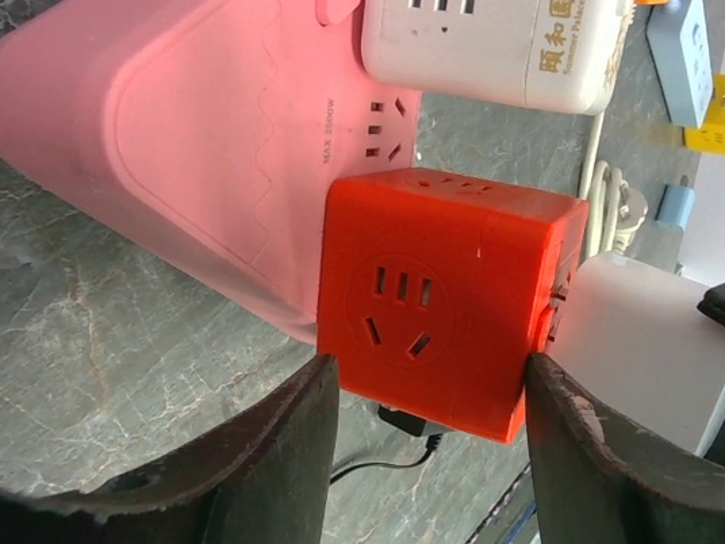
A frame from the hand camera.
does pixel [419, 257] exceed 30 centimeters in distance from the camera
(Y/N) N
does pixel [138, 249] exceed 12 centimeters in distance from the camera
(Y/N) Y
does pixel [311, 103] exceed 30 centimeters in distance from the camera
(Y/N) N
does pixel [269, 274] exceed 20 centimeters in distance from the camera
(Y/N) N
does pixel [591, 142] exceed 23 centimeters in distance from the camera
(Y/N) Y
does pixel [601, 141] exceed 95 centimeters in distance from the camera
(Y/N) N
